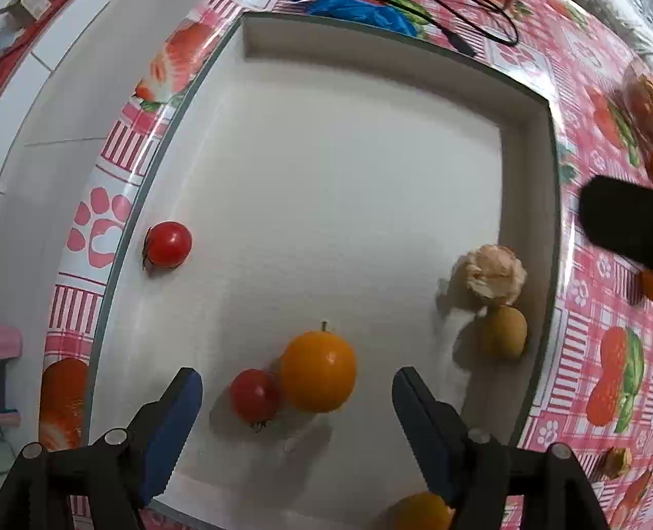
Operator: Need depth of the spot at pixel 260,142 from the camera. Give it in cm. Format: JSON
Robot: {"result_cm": 17.4}
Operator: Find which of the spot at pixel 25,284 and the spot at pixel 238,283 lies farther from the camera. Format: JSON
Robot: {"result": "spot at pixel 25,284"}
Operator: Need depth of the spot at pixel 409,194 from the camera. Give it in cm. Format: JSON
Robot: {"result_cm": 17.0}
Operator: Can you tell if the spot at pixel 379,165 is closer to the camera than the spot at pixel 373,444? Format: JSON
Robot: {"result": false}
